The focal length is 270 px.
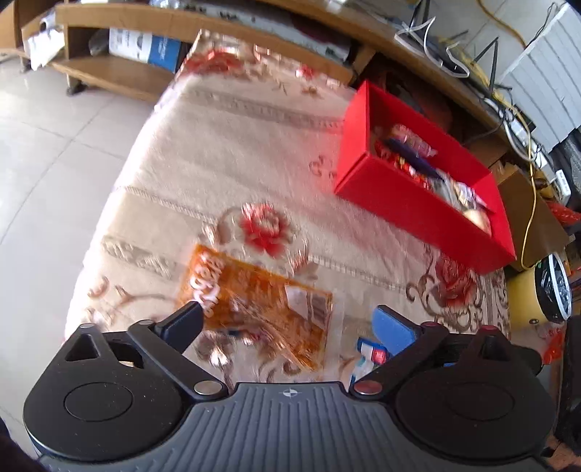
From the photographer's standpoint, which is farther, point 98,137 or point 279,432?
point 98,137

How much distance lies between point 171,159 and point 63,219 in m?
0.37

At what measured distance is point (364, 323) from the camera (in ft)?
0.78

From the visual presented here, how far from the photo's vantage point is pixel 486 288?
13.39 inches

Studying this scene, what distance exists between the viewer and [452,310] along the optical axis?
11.48 inches

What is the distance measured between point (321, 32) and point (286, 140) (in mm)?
277

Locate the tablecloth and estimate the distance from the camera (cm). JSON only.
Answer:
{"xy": [236, 153], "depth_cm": 26.2}

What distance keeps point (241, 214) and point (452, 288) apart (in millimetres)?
278

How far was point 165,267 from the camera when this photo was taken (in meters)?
0.19

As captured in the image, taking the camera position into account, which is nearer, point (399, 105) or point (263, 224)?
point (263, 224)

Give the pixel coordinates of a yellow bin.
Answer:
(523,286)

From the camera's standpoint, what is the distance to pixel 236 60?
349 millimetres

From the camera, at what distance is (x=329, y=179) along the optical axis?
296mm

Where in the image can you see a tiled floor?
(54,153)

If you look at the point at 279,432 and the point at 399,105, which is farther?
the point at 399,105

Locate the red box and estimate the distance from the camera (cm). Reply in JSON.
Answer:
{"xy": [417, 207], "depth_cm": 26.9}

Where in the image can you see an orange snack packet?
(261, 309)

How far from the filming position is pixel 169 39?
0.42 metres

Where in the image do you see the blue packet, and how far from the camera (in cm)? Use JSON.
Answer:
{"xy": [367, 354], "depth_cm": 22.2}

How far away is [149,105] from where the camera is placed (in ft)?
1.90

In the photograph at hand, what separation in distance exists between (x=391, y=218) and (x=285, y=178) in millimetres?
129

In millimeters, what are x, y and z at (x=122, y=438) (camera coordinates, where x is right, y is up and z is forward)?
(-35, -40, 38)

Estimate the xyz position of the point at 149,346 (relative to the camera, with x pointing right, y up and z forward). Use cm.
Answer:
(-4.7, -3.4, 7.8)
